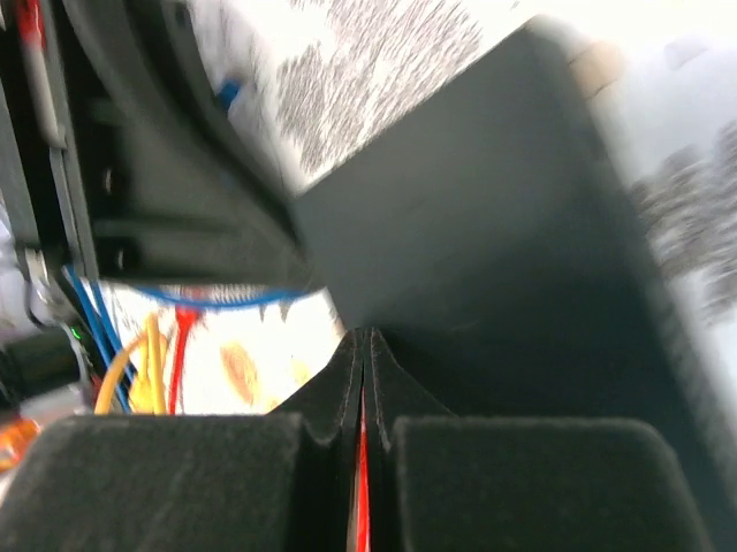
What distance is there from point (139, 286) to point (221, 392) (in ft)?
0.447

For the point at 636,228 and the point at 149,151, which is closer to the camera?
the point at 636,228

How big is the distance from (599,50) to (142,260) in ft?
0.543

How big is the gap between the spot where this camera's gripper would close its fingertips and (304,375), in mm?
87

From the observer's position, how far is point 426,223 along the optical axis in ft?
0.419

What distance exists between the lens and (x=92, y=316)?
39.1 centimetres

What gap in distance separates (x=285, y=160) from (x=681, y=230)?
149 mm

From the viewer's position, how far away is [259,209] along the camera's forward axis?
0.531 feet

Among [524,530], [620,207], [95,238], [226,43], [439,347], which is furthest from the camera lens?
[226,43]

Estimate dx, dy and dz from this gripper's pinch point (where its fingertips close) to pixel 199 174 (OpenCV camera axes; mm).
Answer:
(-57, -56, 7)

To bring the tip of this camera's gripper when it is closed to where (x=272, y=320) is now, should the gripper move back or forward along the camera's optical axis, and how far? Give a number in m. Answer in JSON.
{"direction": "forward", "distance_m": 0.083}

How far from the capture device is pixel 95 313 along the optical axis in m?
0.405

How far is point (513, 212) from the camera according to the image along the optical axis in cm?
11.2

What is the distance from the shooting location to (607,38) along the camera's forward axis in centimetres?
11.2

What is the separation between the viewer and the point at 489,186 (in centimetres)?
11.4

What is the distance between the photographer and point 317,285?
0.577ft

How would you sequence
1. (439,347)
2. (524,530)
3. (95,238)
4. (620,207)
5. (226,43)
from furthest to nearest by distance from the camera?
(226,43) > (95,238) > (439,347) > (620,207) > (524,530)

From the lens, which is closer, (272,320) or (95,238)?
(95,238)

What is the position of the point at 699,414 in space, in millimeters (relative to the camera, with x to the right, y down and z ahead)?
(77, 31, 104)

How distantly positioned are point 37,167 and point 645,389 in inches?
7.43

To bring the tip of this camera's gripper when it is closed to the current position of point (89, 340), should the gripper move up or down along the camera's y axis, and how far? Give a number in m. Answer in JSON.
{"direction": "down", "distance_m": 0.037}

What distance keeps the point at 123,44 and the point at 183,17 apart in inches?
1.89

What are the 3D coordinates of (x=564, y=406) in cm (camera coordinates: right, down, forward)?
(5.1, 3.3, 11.7)

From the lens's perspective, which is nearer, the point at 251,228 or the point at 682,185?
the point at 682,185

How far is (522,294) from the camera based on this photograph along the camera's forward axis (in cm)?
11.6

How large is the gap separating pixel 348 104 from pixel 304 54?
3.0 centimetres

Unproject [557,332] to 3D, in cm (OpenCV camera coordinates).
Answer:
(4.8, 1.3, 11.3)
